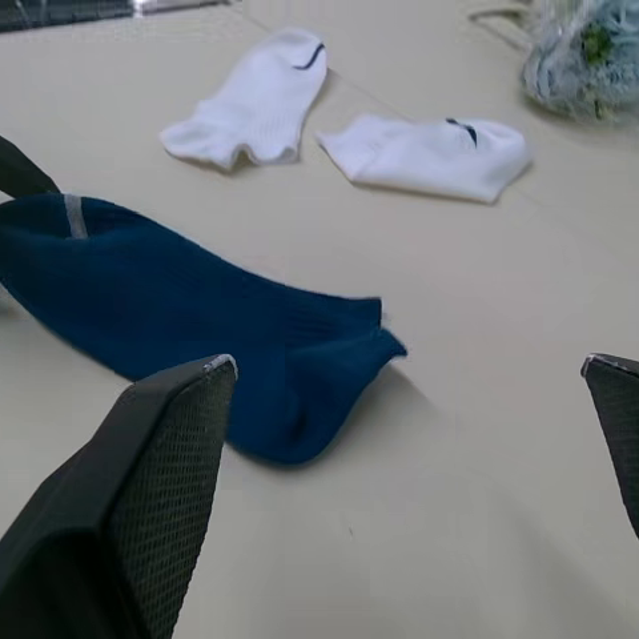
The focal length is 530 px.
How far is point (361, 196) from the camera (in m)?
0.334
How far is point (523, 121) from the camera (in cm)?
43.2
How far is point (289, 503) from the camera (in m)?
0.184
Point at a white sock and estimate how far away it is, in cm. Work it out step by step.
Pixel: (457, 159)
Edge pixels: (317, 135), (523, 167)
Apparent size = √((523 − 317)² + (167 − 135)²) = 208 px
True size ≈ 14.9 cm
Distance from the camera = focal length × true size ÷ apparent size = 530 × 14.9 ÷ 208 = 38.0 cm
